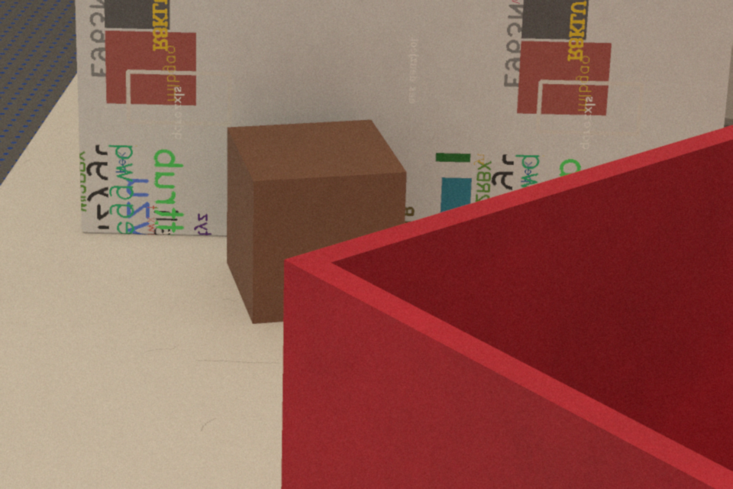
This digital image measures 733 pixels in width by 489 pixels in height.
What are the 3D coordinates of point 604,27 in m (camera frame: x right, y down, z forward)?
(0.070, -0.064, 0.628)

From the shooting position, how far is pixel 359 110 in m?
0.638

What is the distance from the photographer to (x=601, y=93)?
25.05 inches

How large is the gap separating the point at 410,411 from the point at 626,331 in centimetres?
8.4

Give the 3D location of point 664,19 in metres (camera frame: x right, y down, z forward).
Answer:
(0.088, -0.066, 0.627)

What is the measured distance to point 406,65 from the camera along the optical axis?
63.3 cm

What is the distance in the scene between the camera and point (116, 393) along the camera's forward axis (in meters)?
0.557

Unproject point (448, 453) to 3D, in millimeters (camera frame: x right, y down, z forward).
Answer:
(12, 32, 321)

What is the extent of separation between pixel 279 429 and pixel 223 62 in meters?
0.137

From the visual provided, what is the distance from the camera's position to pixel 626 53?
0.631m

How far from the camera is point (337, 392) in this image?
340 millimetres

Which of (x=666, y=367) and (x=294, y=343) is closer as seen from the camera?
(x=294, y=343)

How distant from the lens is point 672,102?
0.638m

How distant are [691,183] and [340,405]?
0.307 feet

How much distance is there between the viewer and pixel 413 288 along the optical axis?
35.6cm

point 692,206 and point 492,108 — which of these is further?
point 492,108

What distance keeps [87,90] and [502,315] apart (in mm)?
289

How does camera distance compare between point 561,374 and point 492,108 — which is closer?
point 561,374

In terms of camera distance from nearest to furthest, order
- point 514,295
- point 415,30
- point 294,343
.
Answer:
point 294,343 → point 514,295 → point 415,30

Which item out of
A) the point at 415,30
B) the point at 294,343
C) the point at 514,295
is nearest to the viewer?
the point at 294,343

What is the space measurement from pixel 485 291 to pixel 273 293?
0.762 ft

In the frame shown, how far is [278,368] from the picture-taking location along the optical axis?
1.880 feet

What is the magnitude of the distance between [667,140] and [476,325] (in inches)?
11.25
